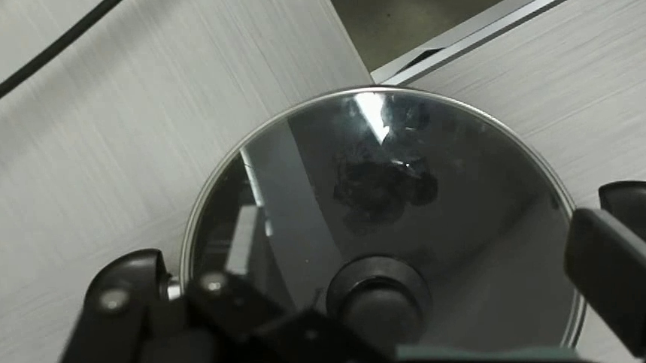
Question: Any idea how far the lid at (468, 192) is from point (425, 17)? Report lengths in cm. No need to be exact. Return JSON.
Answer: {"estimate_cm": 107}

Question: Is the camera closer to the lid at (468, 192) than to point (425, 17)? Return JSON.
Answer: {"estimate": true}

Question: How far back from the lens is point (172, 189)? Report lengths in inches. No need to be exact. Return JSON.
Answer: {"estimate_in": 18}

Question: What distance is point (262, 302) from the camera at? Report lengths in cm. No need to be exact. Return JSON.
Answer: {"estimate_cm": 11}

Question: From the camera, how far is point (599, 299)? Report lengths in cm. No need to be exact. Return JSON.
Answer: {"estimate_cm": 15}

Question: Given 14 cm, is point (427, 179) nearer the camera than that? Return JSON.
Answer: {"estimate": false}

